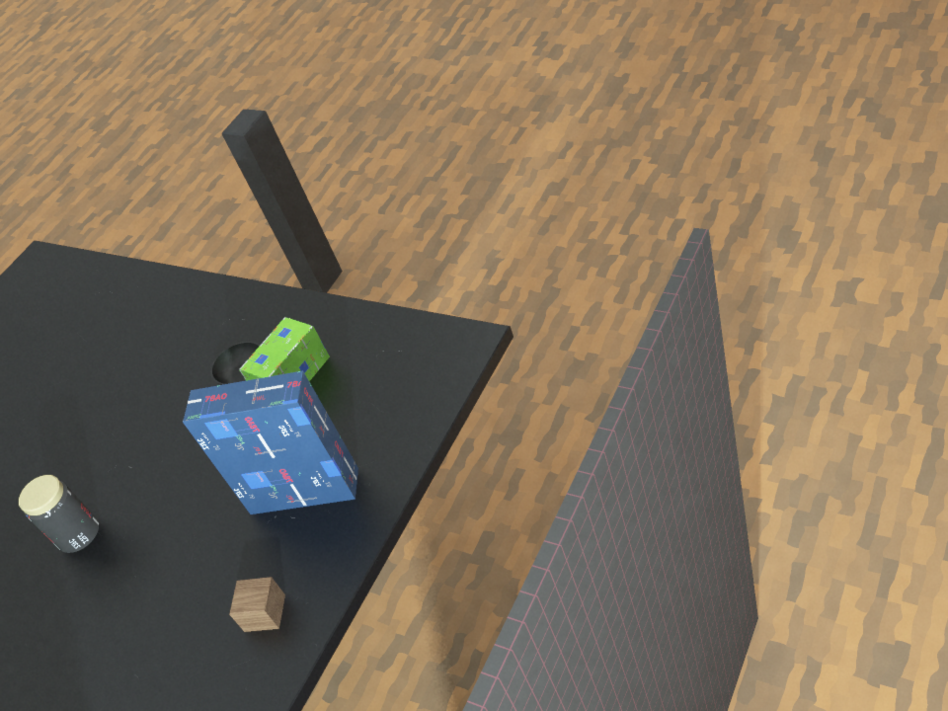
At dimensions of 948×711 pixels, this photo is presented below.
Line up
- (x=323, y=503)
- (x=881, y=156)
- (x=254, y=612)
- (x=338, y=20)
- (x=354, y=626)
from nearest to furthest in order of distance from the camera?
(x=254, y=612)
(x=323, y=503)
(x=354, y=626)
(x=881, y=156)
(x=338, y=20)

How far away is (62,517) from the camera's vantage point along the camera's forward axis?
155.5 cm

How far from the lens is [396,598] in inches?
92.39

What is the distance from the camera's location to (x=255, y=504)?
5.087 feet

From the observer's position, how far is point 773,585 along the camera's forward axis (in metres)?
2.138

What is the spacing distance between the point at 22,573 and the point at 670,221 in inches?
76.81

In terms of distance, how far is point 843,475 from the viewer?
7.431ft

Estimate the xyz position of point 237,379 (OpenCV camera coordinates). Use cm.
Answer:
(-39.9, 4.1, 177.2)

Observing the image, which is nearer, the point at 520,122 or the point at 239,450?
the point at 239,450

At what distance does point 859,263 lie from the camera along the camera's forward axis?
8.719ft

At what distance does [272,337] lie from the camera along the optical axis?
170.9 cm

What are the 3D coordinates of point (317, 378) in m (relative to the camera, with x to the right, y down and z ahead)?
(-0.257, 0.038, 1.730)

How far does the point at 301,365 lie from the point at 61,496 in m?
0.410

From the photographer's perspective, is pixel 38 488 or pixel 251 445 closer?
pixel 251 445

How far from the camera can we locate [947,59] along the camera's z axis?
3.099 meters

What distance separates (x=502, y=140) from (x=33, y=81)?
2385mm

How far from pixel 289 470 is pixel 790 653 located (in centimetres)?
111.1

